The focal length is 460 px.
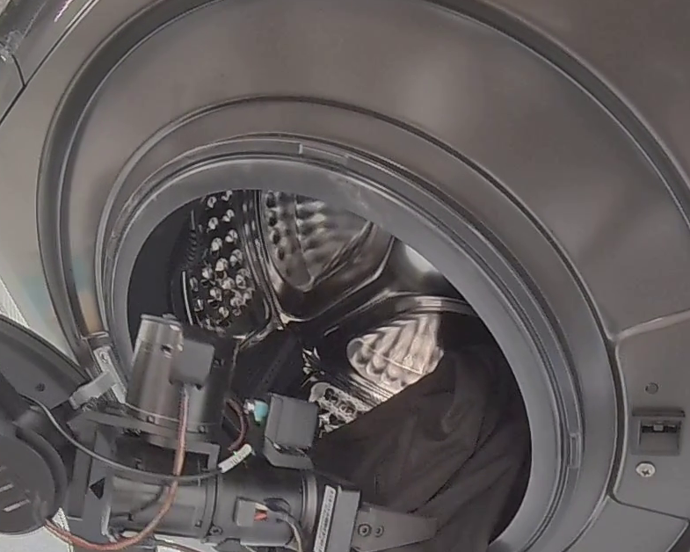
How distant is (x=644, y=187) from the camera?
5.27 inches

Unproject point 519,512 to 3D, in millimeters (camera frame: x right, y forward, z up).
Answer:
(95, 212, -119)

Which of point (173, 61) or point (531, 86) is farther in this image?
point (173, 61)

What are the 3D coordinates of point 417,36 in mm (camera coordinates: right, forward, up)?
(24, 148, 79)

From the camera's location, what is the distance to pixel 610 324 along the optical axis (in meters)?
0.160

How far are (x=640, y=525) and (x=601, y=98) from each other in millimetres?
187

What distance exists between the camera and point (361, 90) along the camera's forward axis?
0.545 ft

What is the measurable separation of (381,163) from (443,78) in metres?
0.038

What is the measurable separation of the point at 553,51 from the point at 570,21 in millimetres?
10

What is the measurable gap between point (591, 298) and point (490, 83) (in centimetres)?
8.2

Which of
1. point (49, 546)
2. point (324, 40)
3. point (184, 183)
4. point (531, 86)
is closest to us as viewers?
point (531, 86)

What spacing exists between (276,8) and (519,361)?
164 millimetres

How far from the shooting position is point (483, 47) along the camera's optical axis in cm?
14.0

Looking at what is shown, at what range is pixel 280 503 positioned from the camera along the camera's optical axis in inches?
8.67

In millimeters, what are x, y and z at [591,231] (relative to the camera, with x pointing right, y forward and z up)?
(83, 150, 18)

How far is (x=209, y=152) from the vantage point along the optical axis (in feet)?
0.680

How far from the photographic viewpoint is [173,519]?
19.9 centimetres

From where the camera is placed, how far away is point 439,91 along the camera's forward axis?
154mm

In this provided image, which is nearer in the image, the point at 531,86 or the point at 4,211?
the point at 531,86

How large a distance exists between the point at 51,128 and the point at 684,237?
30.8 centimetres

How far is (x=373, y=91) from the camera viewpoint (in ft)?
0.540

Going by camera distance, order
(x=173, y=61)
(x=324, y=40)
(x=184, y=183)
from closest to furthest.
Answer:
(x=324, y=40) < (x=173, y=61) < (x=184, y=183)

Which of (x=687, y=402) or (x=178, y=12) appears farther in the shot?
(x=178, y=12)
